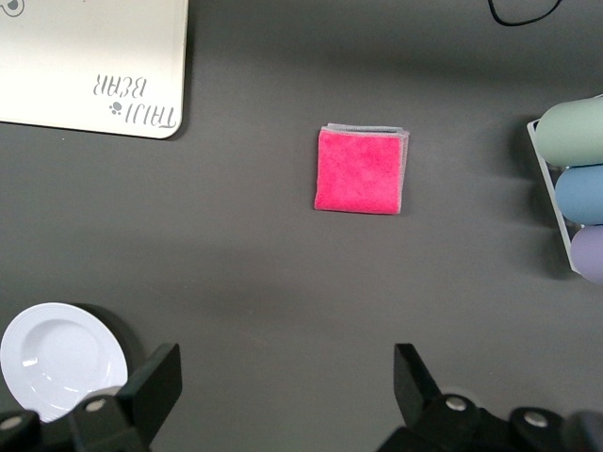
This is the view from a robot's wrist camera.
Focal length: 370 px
> Between the spot at pixel (33, 39) and the spot at pixel (539, 415), which is at greater depth?
the spot at pixel (33, 39)
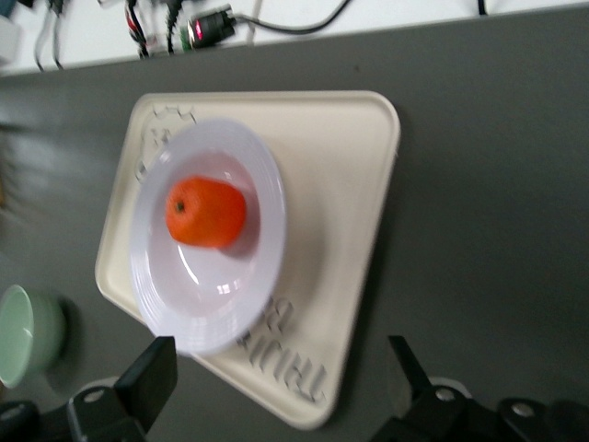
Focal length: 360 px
> Between the spot at pixel (233, 256) and the spot at pixel (358, 408), which is at greater depth?
the spot at pixel (233, 256)
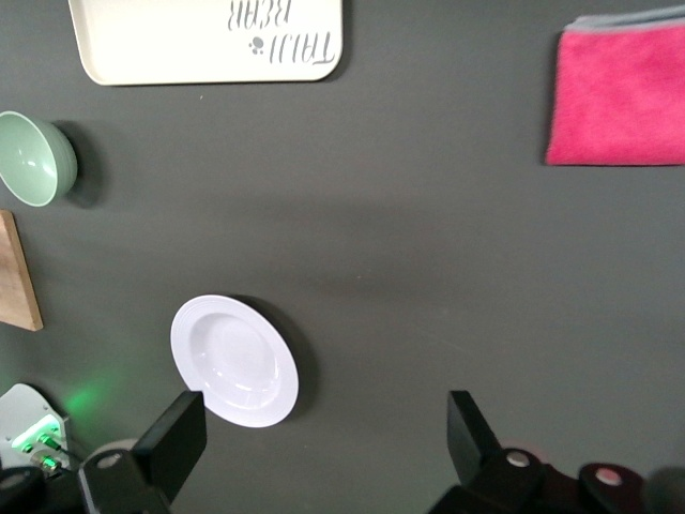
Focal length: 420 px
> Between the spot at pixel (499, 352) and the spot at pixel (64, 21), which is at greater depth?
the spot at pixel (64, 21)
